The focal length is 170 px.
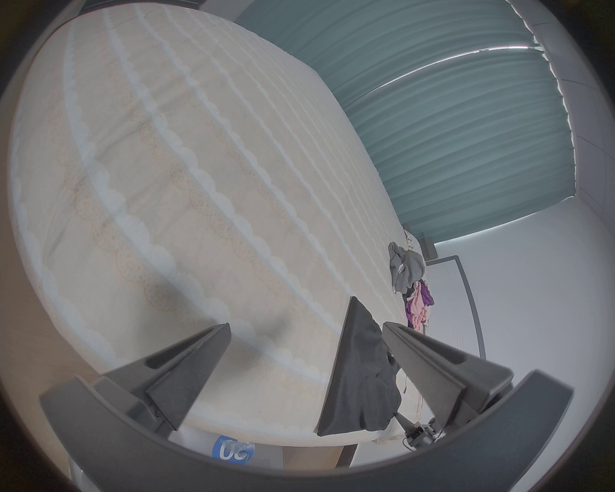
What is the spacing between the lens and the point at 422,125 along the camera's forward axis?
101.2cm

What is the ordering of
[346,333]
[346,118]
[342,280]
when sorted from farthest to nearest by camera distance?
1. [346,118]
2. [342,280]
3. [346,333]

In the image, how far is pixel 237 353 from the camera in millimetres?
118

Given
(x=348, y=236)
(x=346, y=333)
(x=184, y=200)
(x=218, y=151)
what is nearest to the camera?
(x=184, y=200)

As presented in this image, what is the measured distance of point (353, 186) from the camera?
0.48 m

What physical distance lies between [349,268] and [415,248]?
1.22 meters

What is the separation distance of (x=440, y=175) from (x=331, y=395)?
5.876 feet

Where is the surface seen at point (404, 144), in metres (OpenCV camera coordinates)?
(0.861, -0.894, 1.182)

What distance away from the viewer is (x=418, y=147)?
1142 millimetres

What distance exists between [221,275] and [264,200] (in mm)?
101

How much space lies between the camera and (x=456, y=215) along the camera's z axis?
132.8 centimetres

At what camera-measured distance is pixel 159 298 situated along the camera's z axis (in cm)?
8.7

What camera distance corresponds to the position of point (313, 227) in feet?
0.83

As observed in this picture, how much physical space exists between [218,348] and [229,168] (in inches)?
6.61

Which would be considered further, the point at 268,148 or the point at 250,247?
the point at 268,148

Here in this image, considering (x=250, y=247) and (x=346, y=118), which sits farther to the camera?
(x=346, y=118)

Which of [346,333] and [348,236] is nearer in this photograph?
[346,333]

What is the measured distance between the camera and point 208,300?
0.11 m

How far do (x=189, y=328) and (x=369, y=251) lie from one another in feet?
1.37

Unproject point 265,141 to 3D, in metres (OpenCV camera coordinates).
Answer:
(-0.060, -0.154, 0.215)

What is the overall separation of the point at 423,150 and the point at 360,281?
151.9 cm

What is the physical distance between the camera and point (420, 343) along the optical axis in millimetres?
61

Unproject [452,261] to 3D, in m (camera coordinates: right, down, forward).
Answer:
(1.409, 0.148, 1.277)
